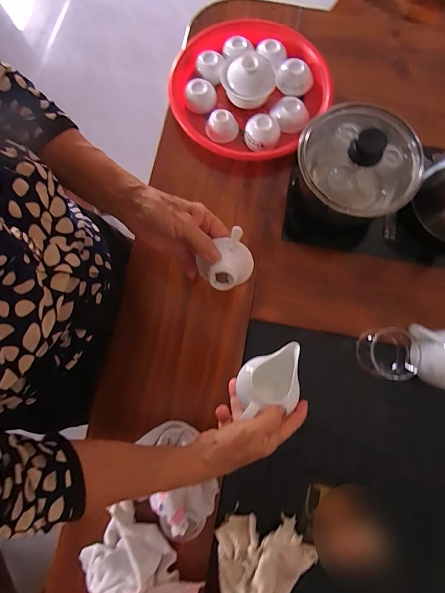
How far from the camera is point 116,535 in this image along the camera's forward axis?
44.2cm

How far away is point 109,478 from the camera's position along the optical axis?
1.132 ft

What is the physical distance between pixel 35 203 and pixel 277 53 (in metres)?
0.473

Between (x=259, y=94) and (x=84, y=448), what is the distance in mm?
513

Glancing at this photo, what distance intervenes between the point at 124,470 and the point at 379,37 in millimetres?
781

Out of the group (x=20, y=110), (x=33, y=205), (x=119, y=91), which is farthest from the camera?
(x=119, y=91)

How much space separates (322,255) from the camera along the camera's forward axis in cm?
52.0

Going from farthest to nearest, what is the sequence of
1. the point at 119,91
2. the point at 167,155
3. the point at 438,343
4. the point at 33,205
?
the point at 119,91 > the point at 167,155 > the point at 438,343 > the point at 33,205

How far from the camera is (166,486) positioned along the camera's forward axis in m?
0.354

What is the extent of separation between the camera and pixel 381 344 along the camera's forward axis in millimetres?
484

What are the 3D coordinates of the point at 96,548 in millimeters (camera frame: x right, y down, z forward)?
(-150, 301, 439)

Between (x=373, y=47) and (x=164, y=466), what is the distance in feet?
2.420

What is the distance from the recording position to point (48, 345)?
337 mm

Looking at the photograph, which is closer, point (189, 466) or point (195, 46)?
point (189, 466)

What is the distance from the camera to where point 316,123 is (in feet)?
1.555

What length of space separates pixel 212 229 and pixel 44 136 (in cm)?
19.4

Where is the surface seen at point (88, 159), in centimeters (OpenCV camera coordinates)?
(-13.8, -14.3, 35.6)

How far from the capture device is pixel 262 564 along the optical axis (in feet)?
1.376

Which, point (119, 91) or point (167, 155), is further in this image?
point (119, 91)

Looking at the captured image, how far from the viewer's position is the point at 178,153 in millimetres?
553

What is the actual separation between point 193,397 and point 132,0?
179.8cm

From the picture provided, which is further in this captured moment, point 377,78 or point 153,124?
point 153,124

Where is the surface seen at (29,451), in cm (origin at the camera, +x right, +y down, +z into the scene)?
(-17.8, 14.2, 33.4)
